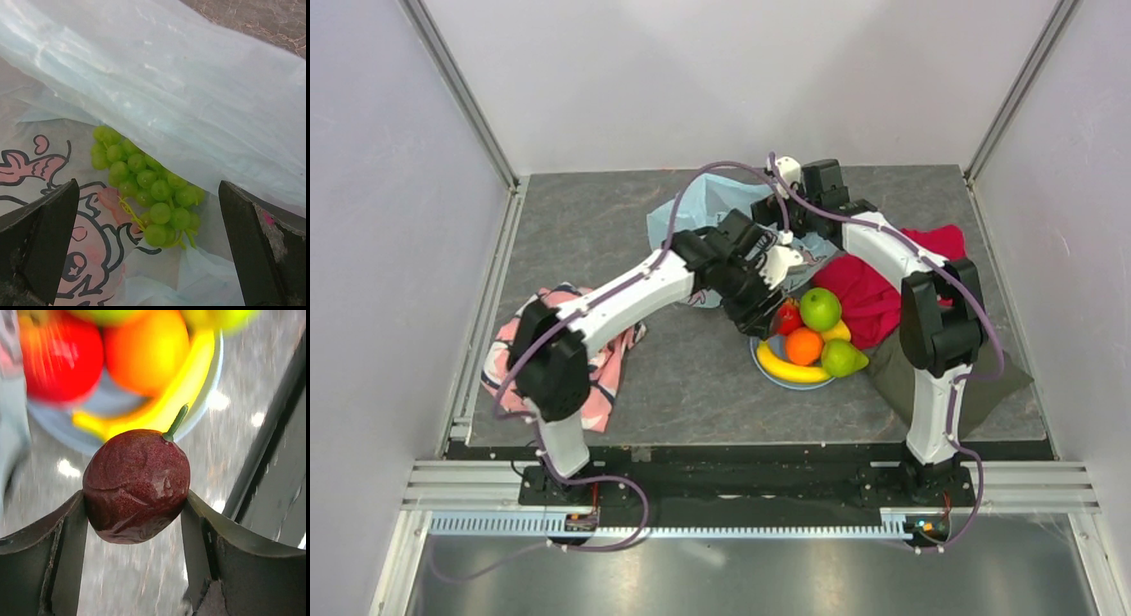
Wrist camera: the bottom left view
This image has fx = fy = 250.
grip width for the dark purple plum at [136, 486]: 0.06 m
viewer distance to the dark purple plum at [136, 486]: 0.12 m
